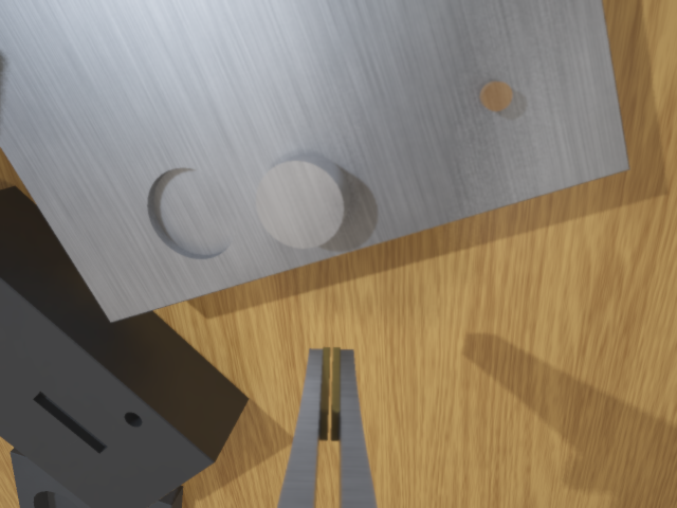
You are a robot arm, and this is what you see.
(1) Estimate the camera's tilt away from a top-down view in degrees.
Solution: 25
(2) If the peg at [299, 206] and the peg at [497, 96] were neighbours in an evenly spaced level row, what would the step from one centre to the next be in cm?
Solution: 6.1
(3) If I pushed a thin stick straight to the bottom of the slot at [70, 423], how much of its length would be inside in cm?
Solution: 0.4
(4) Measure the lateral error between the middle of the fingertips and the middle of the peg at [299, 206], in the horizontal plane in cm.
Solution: 4.2
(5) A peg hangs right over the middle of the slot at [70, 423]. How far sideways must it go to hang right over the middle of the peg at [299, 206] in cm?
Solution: 16.5
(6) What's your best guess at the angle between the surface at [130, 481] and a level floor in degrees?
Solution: 0
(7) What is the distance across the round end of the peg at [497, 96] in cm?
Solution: 0.7
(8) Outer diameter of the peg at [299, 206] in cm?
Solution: 2.7
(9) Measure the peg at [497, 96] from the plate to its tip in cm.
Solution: 0.7
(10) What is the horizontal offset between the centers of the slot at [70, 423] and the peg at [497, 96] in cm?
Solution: 22.5
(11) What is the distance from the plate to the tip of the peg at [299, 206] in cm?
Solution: 1.3
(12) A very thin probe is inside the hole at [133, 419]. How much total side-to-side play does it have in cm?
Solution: 0.9
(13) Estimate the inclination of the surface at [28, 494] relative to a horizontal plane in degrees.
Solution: 1
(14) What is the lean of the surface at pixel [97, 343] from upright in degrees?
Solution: 0
